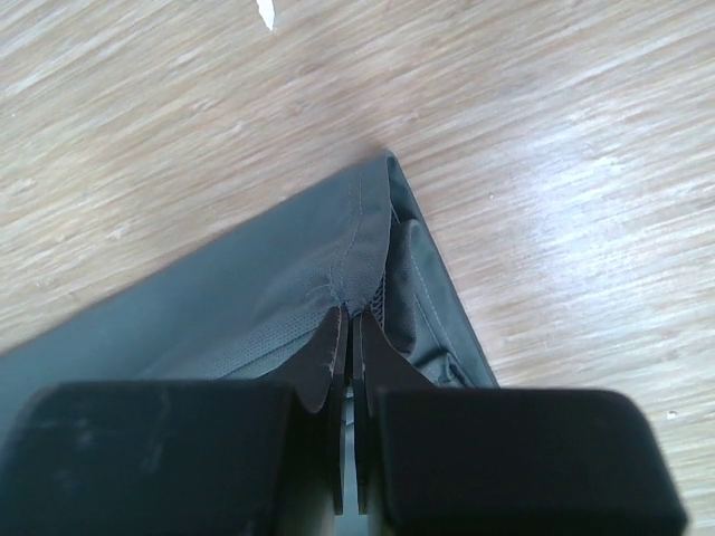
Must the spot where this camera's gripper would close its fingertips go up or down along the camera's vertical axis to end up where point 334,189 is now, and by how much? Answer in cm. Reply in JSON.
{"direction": "up", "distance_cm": 5.7}

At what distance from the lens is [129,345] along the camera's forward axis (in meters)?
0.267

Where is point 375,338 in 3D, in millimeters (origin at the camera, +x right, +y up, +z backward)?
(4, -18, -111)

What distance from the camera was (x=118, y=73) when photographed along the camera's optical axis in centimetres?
22.1

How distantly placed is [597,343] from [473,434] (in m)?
0.222

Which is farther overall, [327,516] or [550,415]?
[327,516]

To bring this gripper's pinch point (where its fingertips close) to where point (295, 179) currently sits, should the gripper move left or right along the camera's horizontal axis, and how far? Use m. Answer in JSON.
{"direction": "left", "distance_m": 0.029}

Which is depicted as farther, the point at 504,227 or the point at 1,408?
the point at 1,408

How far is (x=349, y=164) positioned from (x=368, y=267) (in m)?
0.060

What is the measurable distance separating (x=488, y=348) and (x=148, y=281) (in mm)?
196

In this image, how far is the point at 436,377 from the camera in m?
0.234

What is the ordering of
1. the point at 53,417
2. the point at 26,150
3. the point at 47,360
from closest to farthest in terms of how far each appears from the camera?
the point at 53,417, the point at 26,150, the point at 47,360

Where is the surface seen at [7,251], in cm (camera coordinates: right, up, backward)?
(-21.4, 1.0, -26.3)

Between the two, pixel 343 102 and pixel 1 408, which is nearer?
pixel 343 102

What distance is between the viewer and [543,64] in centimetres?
19.0

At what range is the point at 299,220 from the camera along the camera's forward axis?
22.6 centimetres

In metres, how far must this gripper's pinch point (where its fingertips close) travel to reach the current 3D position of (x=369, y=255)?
0.048

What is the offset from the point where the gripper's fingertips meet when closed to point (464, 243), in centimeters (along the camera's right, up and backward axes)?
(5.5, 3.0, -6.8)

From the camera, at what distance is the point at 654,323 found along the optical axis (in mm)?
214

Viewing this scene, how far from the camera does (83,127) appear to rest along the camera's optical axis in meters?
0.232

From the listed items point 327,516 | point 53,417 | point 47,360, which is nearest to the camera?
point 53,417

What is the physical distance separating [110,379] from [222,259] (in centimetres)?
11.9

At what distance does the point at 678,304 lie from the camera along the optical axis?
20.9 cm

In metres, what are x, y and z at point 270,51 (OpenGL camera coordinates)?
(-0.042, 0.102, -0.206)

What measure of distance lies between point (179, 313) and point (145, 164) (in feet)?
0.280

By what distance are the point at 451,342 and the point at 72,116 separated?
0.235 metres

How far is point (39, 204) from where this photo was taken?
25.0 centimetres
